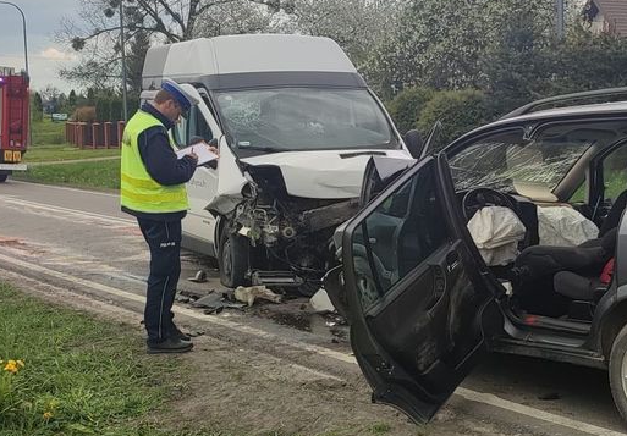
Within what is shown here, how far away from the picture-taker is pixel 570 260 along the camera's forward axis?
536 cm

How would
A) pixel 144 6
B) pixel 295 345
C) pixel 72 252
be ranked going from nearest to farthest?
1. pixel 295 345
2. pixel 72 252
3. pixel 144 6

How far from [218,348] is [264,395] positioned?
1253 mm

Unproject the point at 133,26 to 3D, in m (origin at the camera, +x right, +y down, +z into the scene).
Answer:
(-7.83, -8.48, 43.72)

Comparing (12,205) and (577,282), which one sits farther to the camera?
(12,205)

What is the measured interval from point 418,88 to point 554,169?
20889 millimetres

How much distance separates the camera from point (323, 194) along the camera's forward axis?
25.9 ft

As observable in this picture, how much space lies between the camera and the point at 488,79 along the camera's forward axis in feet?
74.6

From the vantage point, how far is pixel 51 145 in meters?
50.3

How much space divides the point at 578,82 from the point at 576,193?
14808mm

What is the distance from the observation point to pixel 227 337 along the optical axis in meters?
6.98

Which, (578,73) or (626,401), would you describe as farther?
(578,73)

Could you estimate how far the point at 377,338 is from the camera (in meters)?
4.70

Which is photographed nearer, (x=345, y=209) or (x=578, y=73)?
(x=345, y=209)

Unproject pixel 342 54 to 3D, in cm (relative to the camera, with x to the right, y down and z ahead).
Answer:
(32, -174, 1028)

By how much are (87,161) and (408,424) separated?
30576mm

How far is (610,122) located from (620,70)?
1535cm

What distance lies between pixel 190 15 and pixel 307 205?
3741cm

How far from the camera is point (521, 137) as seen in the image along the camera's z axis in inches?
231

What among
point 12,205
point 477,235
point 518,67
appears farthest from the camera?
point 518,67

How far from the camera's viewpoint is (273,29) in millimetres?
45237

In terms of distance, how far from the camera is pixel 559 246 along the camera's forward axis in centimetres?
565

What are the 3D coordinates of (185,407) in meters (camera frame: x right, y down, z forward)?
(-0.67, 1.00, 5.28)
